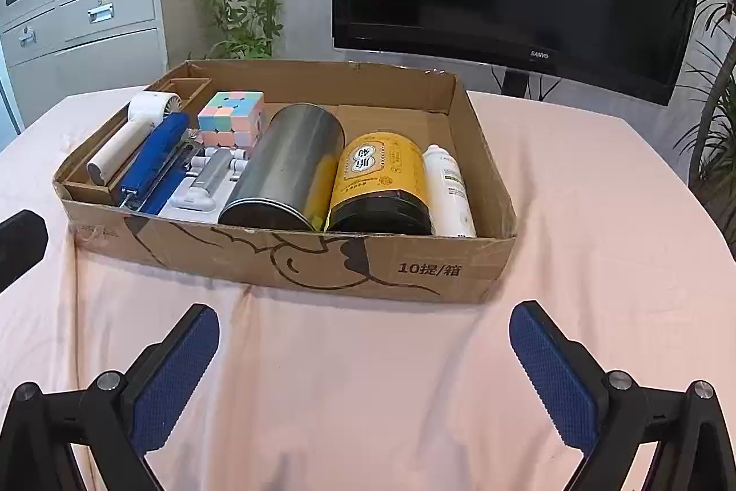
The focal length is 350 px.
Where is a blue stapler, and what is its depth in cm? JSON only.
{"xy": [154, 160], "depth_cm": 32.4}
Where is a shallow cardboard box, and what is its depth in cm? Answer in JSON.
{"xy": [305, 257], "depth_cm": 26.4}
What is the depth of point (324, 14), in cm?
107.2
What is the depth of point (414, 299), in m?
0.290
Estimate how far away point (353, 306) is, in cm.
28.7
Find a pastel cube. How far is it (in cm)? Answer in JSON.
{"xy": [232, 117], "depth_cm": 37.2}
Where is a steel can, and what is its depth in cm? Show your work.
Position in the image: (288, 168)
Opposite edges: (249, 159), (333, 181)
Size in the image = sqrt((333 - 249)^2 + (181 - 159)^2) = 87 px
Physical size: about 8.2 cm
Distance from the camera = focal length * physical size / size in the image = 350 * 8.2 / 87 = 33.0 cm
